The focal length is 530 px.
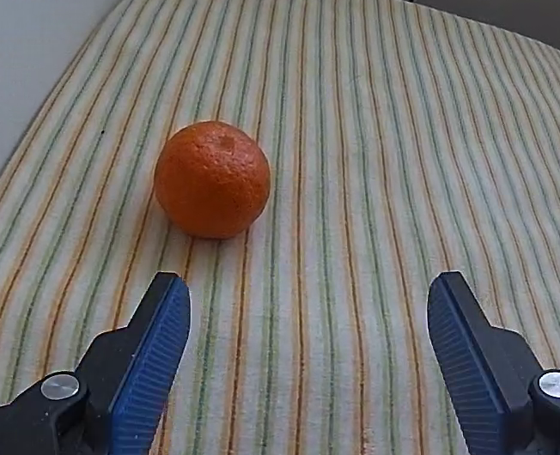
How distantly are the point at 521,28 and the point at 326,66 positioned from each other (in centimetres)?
32.1

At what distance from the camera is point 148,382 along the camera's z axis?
0.09 metres

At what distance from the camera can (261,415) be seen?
0.465 feet

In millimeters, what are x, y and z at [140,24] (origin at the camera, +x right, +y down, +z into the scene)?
(-73, -102, 249)

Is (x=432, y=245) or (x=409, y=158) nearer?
(x=432, y=245)

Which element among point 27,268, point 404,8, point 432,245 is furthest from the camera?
point 404,8

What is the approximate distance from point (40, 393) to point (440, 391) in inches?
4.67

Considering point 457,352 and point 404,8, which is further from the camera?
point 404,8

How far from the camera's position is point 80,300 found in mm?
152

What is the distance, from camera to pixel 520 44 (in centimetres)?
31.9

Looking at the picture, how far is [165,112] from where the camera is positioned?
0.21 metres

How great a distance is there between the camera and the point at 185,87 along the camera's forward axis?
224 millimetres

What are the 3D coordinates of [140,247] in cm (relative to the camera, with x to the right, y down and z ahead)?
(-4.6, 0.7, 17.0)

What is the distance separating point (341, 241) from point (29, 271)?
108 millimetres

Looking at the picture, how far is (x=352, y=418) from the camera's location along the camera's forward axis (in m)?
0.14

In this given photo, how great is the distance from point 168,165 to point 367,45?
0.533 ft

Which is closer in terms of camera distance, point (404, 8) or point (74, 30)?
point (74, 30)

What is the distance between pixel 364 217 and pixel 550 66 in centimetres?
21.1

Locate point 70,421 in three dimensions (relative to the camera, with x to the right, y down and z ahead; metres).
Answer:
(-0.034, 0.032, 0.077)

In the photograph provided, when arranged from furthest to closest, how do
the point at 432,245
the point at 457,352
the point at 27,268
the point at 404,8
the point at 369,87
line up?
1. the point at 404,8
2. the point at 369,87
3. the point at 432,245
4. the point at 27,268
5. the point at 457,352

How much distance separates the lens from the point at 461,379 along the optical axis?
0.307ft

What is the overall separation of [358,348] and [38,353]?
95mm

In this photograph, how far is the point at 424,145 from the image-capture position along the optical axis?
0.23m
